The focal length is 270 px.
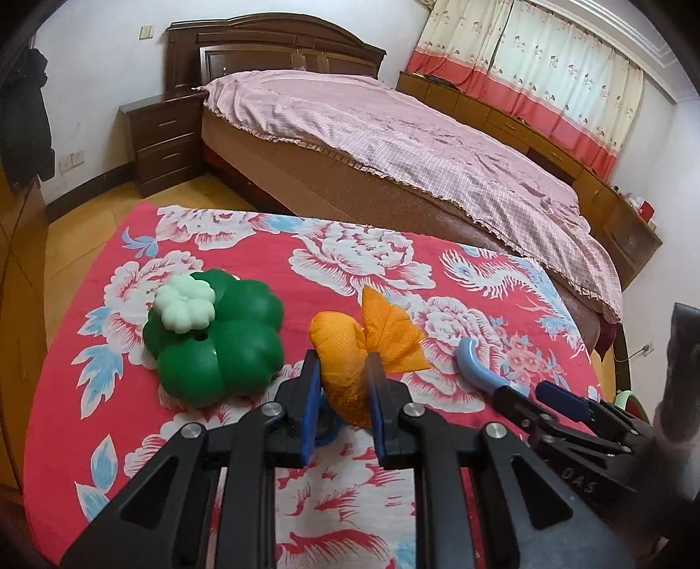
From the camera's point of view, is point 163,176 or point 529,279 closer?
point 529,279

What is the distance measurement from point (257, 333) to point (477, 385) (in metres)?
0.16

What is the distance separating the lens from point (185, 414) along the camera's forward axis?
0.412 feet

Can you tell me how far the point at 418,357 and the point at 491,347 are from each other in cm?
11.5

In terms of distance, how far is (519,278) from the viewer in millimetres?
297

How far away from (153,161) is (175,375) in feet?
4.72

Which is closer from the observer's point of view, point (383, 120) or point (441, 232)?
point (441, 232)

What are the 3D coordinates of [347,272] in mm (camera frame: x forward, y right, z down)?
(233, 1, -15)

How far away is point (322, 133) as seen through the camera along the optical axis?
75.5 cm

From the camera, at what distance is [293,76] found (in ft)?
4.03

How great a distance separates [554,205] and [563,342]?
3.125ft

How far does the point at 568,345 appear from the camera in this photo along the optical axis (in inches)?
9.32

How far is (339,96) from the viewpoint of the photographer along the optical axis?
1.22m

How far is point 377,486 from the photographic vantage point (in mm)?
123

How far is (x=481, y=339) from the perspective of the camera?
8.43 inches

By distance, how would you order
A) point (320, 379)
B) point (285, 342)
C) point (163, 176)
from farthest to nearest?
1. point (163, 176)
2. point (285, 342)
3. point (320, 379)

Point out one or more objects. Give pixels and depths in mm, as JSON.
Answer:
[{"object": "bed", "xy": [394, 145], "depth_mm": 721}, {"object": "green clover toy", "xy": [215, 346], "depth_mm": 134}, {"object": "orange wrapper", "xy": [350, 350], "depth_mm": 112}]

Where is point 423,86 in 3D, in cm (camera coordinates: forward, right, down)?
(233.0, 87.2, -232.0)
